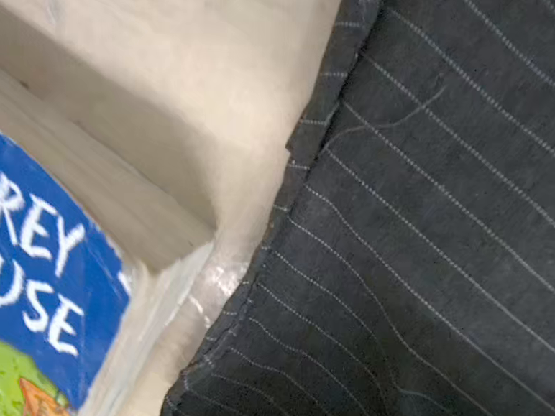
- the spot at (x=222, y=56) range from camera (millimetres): 155
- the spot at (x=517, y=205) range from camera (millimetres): 130
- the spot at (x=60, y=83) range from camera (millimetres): 172
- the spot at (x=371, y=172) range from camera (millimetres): 144
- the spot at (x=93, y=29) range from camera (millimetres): 165
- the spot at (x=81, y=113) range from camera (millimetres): 172
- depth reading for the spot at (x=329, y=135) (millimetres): 147
